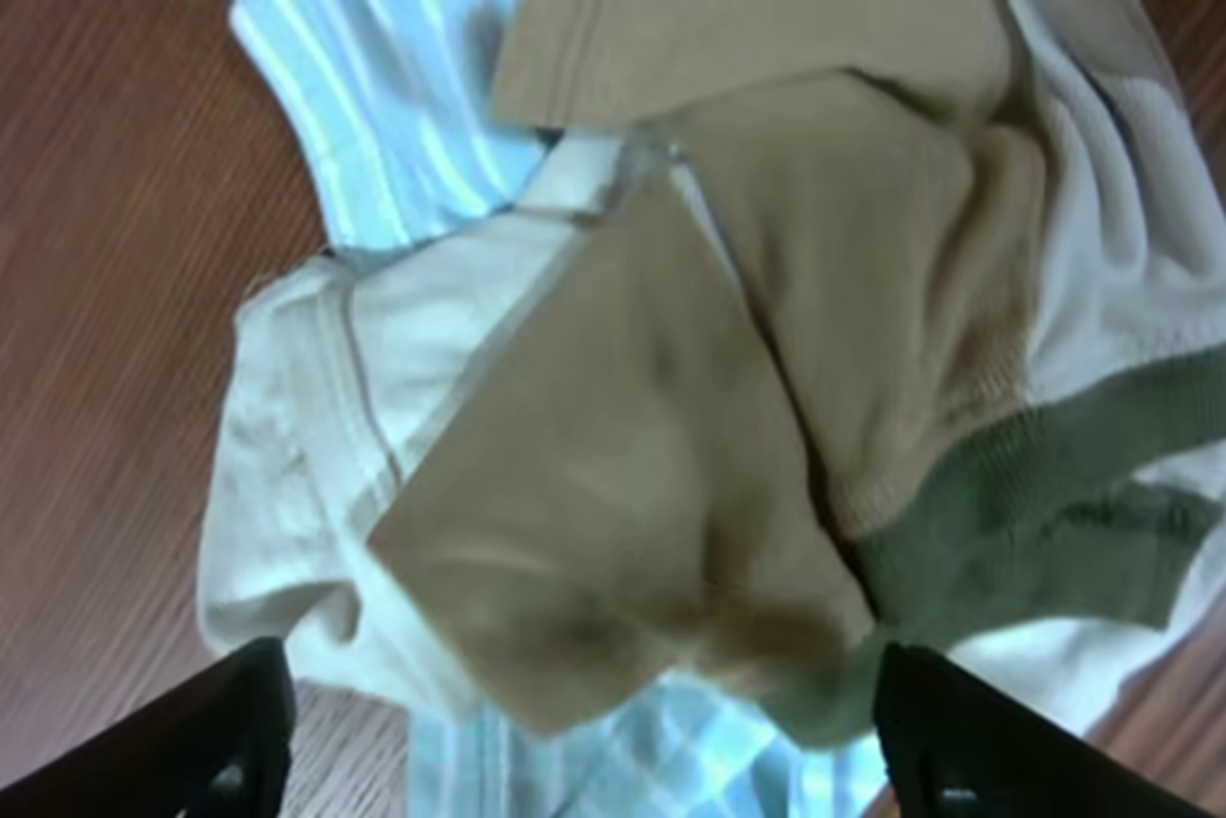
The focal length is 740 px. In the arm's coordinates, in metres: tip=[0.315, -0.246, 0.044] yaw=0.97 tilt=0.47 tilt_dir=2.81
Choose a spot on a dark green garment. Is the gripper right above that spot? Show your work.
Dark green garment: at (1029, 537)
Where the gripper would land: (621, 626)
Offset right in the picture ~ 0.061 m
Offset up in the picture ~ 0.017 m
Picture right, in the arm's axes = (cos(yaw), sin(yaw)) = (cos(0.97), sin(0.97)) = (0.565, 0.825)
Picture up, in the arm's axes = (-sin(yaw), cos(yaw)) = (-0.825, 0.565)
Move = offset right * picture right + offset up * picture up = 0.061 * (0.565, 0.825) + 0.017 * (-0.825, 0.565) = (0.020, 0.060) m
New position = tip + move = (0.315, -0.246) + (0.020, 0.060) = (0.335, -0.186) m
Length of the move = sqrt(0.020**2 + 0.060**2) = 0.063 m
Lined up (within 0.02 m)? 0.063 >= 0.02, so no
